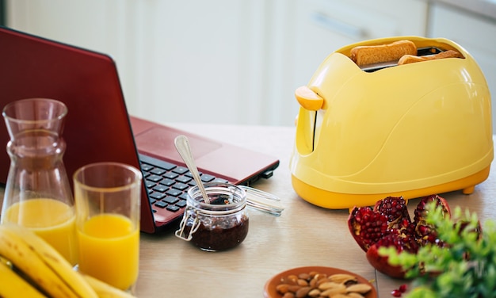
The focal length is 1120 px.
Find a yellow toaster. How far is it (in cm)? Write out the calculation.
Position in the image: (391, 128)
Edge pixels: (293, 152), (490, 105)
Size in pixels = sqrt((490 - 293)^2 + (152 - 105)^2) = 203 px
True size ≈ 26.3 cm
Depth = focal length * true size / size in pixels = 1120 * 26.3 / 203 = 145.1 cm
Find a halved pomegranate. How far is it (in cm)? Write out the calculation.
Position in the image: (393, 229)
Edge pixels: (355, 240), (450, 212)
Size in pixels = sqrt((450 - 355)^2 + (240 - 212)^2) = 99 px
True size ≈ 11.8 cm
Depth = focal length * true size / size in pixels = 1120 * 11.8 / 99 = 133.5 cm
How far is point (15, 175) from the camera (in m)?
1.221
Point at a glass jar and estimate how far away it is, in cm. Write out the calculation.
Position in the image: (215, 217)
Edge pixels: (186, 240), (244, 191)
Size in pixels = sqrt((244 - 186)^2 + (240 - 191)^2) = 76 px
True size ≈ 9.2 cm
Depth = focal length * true size / size in pixels = 1120 * 9.2 / 76 = 135.6 cm
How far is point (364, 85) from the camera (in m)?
1.430
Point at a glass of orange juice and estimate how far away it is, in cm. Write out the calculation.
Position in the image: (108, 223)
Edge pixels: (104, 162), (115, 286)
Size in pixels = sqrt((115 - 104)^2 + (286 - 162)^2) = 124 px
True size ≈ 13.3 cm
Depth = focal length * true size / size in pixels = 1120 * 13.3 / 124 = 120.1 cm
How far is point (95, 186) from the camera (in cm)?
119.9
